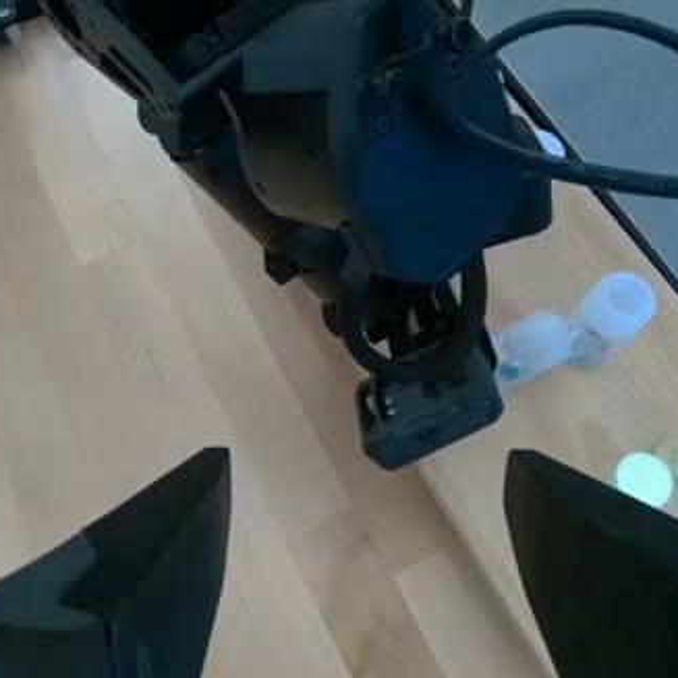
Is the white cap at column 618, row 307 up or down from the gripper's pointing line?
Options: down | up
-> down
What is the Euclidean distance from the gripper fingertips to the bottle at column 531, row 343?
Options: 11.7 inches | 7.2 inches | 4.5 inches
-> 11.7 inches
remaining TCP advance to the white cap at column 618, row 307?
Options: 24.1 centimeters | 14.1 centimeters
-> 24.1 centimeters
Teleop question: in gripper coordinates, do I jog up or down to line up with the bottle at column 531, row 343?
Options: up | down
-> down
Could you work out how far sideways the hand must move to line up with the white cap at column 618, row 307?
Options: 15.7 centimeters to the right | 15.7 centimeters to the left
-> 15.7 centimeters to the right
